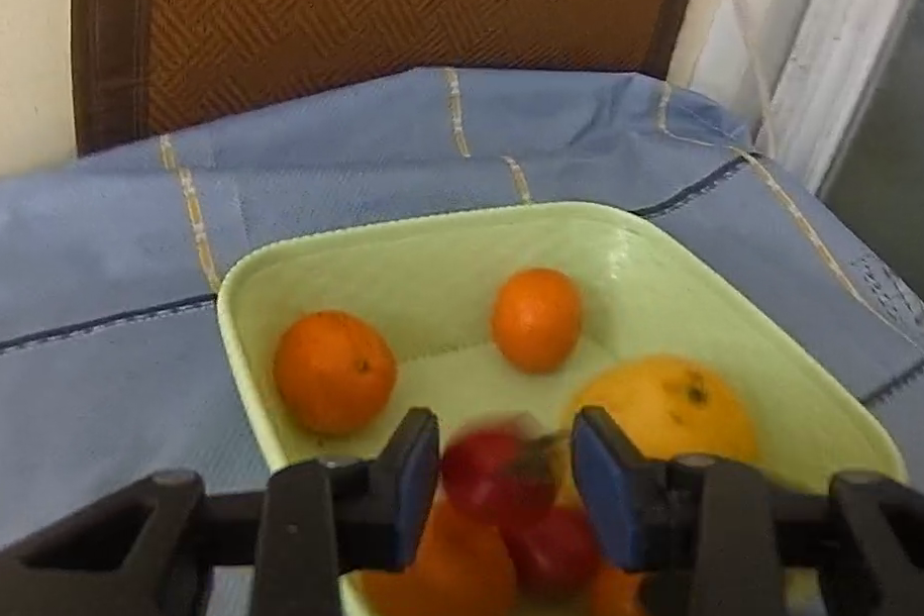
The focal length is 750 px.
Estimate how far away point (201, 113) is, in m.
0.341
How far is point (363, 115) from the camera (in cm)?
37.4
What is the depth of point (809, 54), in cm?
48.2
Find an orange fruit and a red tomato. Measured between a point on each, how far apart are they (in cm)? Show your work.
Orange fruit: at (332, 361), depth ≈ 22.0 cm
Red tomato: at (556, 552), depth ≈ 18.9 cm
Gap across the image ≈ 8.1 cm
Depth gap = 22.0 - 18.9 = 3.1 cm
Distance = √(gap across the image² + depth gap²) = √(8.1² + 3.1²) = 8.7 cm
